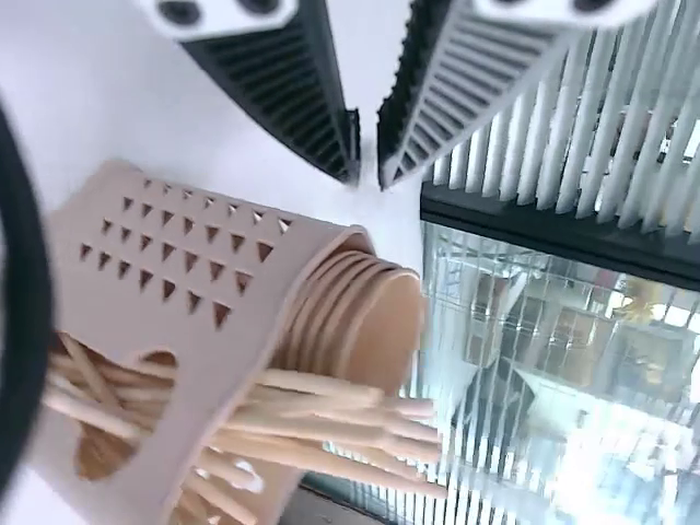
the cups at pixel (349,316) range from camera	19 cm
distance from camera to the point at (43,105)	24 cm
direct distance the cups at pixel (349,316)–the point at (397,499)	90 cm
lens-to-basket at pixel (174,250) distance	22 cm
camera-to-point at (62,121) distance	25 cm
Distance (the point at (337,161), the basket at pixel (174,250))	13 cm
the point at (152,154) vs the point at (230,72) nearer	the point at (230,72)
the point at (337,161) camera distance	12 cm
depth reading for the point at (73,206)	26 cm
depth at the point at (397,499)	97 cm
